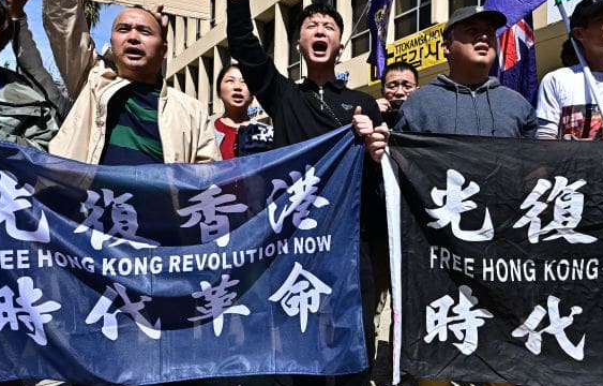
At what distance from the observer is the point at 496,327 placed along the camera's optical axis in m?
2.29

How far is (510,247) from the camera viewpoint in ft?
7.52

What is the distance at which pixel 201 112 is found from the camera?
2814 mm

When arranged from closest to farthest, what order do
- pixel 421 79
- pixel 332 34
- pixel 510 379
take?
pixel 510 379, pixel 332 34, pixel 421 79

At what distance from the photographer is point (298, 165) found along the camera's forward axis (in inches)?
97.5

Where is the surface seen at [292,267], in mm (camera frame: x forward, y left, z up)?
(2473, 29, -349)

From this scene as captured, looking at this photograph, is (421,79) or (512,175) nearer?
(512,175)

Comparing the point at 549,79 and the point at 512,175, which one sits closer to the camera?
the point at 512,175

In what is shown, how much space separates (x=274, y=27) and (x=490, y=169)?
16316mm

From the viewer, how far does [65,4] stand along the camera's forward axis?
2.62m

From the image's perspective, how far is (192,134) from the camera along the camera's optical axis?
2720 mm

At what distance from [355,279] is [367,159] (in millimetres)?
590

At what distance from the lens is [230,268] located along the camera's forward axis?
2.45 metres

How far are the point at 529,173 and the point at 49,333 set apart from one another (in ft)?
7.36

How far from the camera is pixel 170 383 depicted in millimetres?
2547

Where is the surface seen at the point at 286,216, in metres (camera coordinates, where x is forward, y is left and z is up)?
(2.48, 0.06, -0.11)

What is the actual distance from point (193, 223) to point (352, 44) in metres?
12.4

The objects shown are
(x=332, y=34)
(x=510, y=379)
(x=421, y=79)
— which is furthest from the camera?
(x=421, y=79)

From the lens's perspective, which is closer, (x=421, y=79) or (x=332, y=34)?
(x=332, y=34)

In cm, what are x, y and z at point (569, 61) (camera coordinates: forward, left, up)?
(317, -175, 86)

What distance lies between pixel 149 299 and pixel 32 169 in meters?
0.76

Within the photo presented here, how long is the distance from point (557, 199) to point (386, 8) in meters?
3.28

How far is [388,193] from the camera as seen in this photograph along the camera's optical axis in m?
2.39
